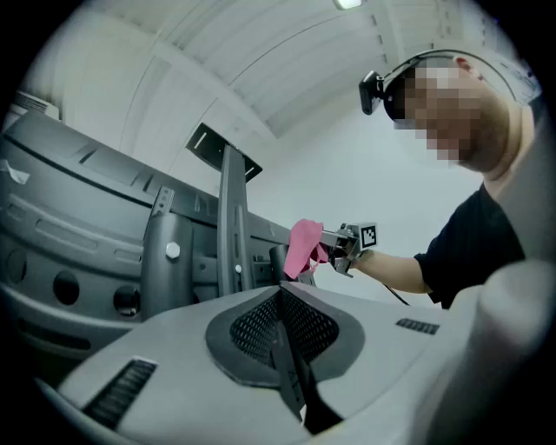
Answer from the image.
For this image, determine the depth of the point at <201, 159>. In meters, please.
About 0.366 m from the camera.
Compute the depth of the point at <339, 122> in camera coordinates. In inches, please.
Maybe 34.7 in.
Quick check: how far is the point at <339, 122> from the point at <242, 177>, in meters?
The distance is about 1.076 m.
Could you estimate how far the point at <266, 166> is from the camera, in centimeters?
124.6 cm.
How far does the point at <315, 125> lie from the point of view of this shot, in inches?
Close to 40.0 in.
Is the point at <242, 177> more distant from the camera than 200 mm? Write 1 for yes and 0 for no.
1
